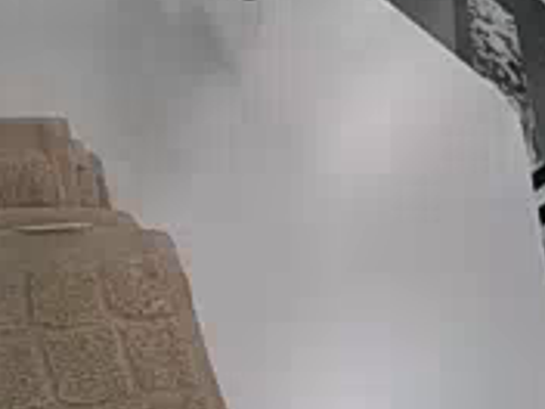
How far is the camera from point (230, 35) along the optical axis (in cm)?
48.0

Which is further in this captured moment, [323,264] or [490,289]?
[490,289]

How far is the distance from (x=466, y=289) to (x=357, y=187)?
0.334 ft

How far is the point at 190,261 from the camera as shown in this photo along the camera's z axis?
1.096 ft

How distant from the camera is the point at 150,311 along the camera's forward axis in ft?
0.863

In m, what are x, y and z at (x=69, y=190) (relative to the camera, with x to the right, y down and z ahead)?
(-0.085, -0.006, 0.275)

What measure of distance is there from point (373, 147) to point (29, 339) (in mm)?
339

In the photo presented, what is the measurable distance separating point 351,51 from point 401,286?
0.796 ft

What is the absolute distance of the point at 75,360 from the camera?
235 mm

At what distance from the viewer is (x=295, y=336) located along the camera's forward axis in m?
0.350

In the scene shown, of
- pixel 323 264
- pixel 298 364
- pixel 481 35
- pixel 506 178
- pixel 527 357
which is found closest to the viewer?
pixel 298 364

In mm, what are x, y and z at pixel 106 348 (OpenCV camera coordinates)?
(-62, 53, 245)

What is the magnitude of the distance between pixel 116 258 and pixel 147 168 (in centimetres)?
9.5

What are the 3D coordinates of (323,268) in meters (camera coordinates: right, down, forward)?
(0.028, 0.037, 0.394)

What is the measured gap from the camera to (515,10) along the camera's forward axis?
13.683 ft

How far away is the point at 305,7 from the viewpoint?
578 millimetres

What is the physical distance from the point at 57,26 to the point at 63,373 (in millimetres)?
221

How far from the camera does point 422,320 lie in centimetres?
42.3

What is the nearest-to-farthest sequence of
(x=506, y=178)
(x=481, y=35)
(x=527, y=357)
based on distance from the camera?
(x=527, y=357) → (x=506, y=178) → (x=481, y=35)

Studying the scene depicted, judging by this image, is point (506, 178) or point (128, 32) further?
point (506, 178)

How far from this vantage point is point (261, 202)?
1.291 ft

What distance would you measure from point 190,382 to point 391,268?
0.209m

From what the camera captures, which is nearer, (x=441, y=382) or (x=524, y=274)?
(x=441, y=382)
